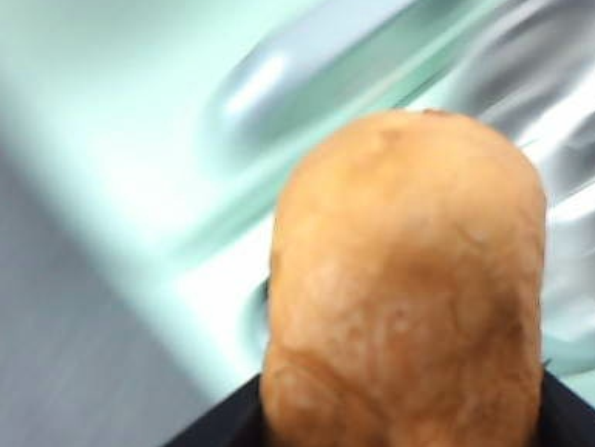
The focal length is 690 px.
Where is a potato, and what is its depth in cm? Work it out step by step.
Position in the image: (402, 354)
Edges: (266, 355), (540, 358)
Size in pixels = √((540 − 266)² + (358 − 355)²) = 274 px
True size ≈ 4.4 cm
Depth = focal length × true size / size in pixels = 690 × 4.4 / 274 = 11.1 cm
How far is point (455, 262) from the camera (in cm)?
10.7
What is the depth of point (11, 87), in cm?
27.6
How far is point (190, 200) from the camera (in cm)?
27.7
